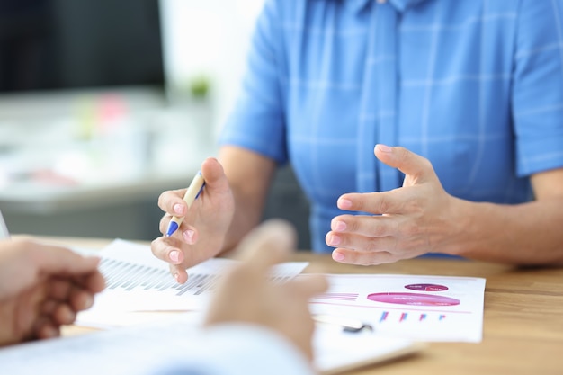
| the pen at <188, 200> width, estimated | 0.4 in. |
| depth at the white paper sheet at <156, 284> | 43.6 in. |
